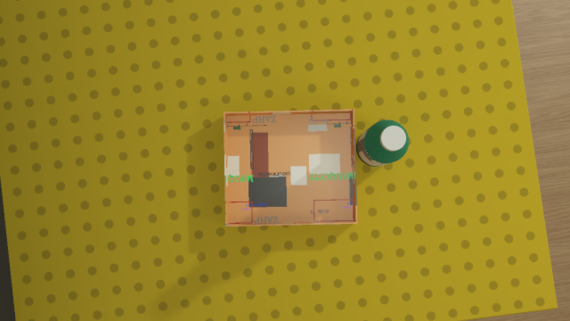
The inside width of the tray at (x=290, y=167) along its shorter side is 0.157 m.
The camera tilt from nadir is 3 deg.
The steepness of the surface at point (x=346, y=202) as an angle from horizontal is 0 deg.
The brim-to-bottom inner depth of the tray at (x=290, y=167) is 0.028 m.
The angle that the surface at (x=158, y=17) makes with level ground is 0 deg.
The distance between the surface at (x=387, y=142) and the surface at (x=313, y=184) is 0.188 m.
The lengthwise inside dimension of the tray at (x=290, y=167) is 0.181 m.
